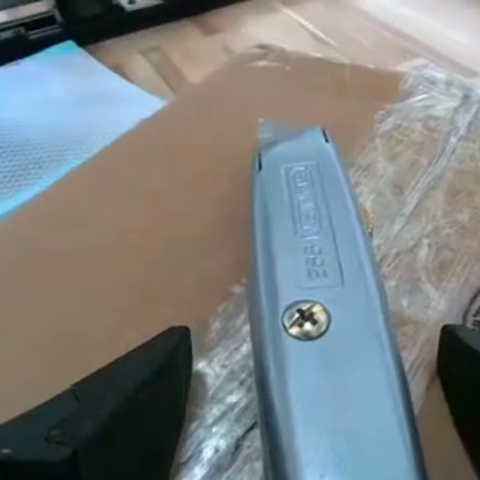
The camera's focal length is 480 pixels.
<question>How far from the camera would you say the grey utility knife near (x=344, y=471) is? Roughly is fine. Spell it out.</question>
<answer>seven centimetres</answer>
